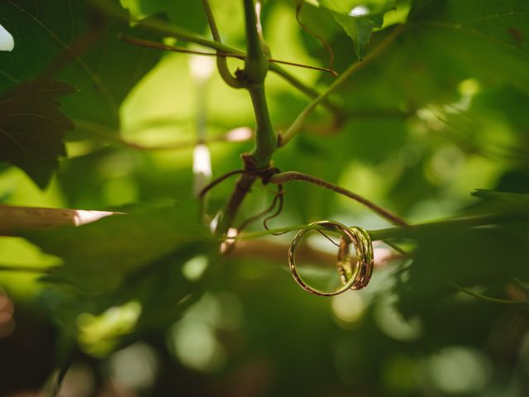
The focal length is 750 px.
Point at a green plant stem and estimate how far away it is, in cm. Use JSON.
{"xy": [401, 231], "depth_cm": 21.9}
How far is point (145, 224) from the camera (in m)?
0.214
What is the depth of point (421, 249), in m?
0.214
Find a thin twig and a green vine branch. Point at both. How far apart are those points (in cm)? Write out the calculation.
Thin twig: at (216, 55), depth: about 20.8 cm
Green vine branch: at (339, 191), depth: about 21.9 cm
Gap across the image: about 5.1 cm
Depth gap = 21.9 - 20.8 = 1.1 cm
Distance = sqrt(gap across the image^2 + depth gap^2) = sqrt(5.1^2 + 1.1^2) = 5.2 cm
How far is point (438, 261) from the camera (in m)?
0.209
